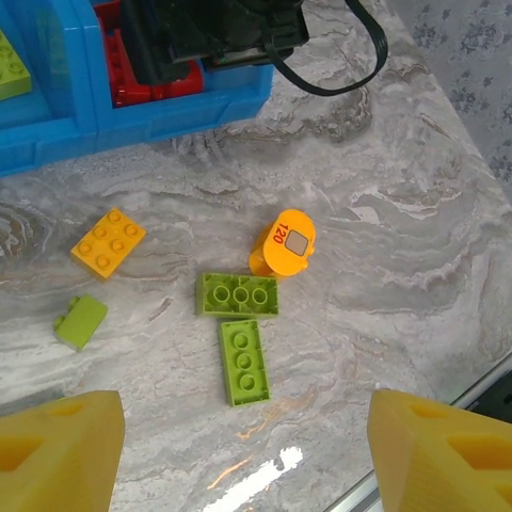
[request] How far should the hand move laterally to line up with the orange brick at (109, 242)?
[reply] Lining my fingers up with the orange brick at (109, 242) takes a sideways move of 100mm to the left.
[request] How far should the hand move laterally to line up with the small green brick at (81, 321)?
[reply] Lining my fingers up with the small green brick at (81, 321) takes a sideways move of 106mm to the left.
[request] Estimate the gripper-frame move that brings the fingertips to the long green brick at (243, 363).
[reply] The TCP reaches the long green brick at (243, 363) after a tool-frame translation of 1mm to the left, 146mm down and 193mm forward.
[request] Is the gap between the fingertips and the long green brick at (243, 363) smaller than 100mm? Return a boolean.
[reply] false
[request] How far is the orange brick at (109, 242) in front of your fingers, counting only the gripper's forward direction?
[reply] The forward offset of the orange brick at (109, 242) from the gripper's fingertips along the approach axis is 212mm.
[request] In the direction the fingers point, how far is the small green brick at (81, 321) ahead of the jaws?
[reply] In the pointing direction, the distance still to close between the jaws and the small green brick at (81, 321) is 157mm.
